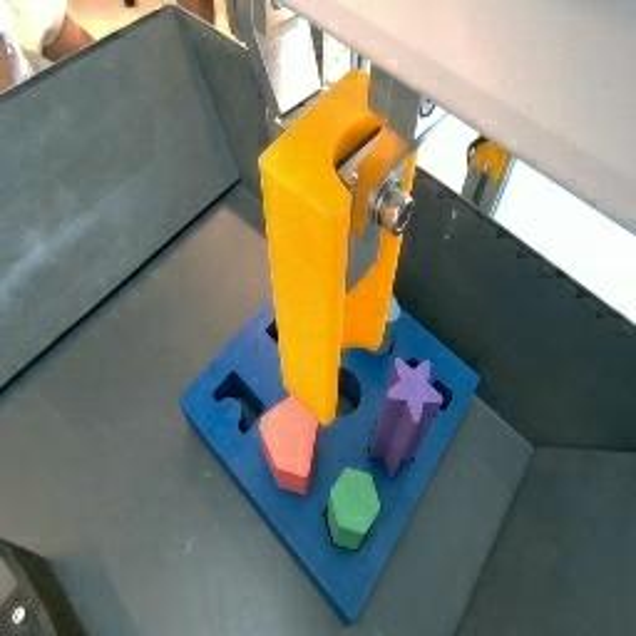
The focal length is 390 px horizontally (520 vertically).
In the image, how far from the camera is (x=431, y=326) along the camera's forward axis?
0.482 m

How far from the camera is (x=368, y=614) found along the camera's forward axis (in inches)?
14.40

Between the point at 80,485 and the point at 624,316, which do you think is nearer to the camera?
the point at 624,316

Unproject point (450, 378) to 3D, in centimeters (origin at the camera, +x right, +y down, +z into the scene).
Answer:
(15.2, 5.0, 41.9)

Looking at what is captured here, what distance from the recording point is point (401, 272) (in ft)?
1.593

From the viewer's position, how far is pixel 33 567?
0.342 m

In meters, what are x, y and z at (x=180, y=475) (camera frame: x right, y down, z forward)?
(-0.142, 0.129, 0.419)

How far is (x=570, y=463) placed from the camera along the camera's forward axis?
15.59 inches

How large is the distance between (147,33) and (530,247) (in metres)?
0.536

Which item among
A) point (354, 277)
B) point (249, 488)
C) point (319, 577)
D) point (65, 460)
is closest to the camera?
point (354, 277)

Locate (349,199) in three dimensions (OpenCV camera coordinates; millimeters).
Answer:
(11, -26, 113)

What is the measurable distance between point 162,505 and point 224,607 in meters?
0.102

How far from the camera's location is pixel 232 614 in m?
0.364

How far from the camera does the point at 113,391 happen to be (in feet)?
1.507

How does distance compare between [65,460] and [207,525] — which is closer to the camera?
[207,525]

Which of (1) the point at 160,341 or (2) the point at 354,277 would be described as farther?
(1) the point at 160,341

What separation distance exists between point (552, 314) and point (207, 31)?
0.514 meters

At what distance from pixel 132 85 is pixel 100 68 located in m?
0.041

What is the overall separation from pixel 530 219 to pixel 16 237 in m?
0.611

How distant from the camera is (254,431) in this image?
15.36 inches

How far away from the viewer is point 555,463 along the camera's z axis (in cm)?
40.7

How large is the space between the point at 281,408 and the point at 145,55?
44.1 centimetres

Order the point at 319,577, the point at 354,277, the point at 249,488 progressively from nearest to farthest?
the point at 354,277 → the point at 319,577 → the point at 249,488
